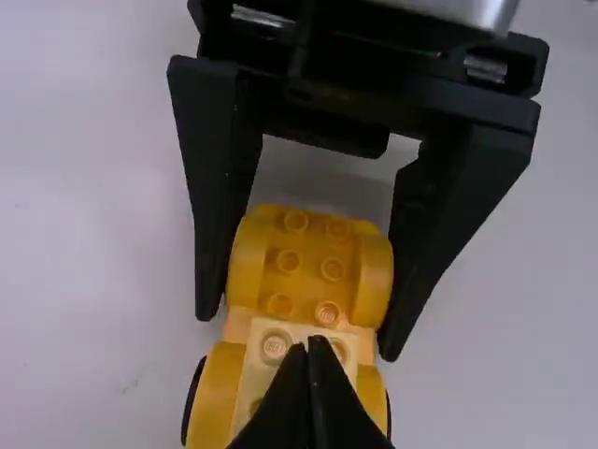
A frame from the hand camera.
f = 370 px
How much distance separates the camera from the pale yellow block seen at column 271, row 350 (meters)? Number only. 0.104
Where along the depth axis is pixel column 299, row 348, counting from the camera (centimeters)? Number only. 8.6
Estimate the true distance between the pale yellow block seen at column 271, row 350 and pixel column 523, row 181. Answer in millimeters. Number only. 161
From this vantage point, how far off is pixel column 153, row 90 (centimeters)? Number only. 18.3
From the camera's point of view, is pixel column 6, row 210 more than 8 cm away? Yep.
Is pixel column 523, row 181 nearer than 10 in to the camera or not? Yep.
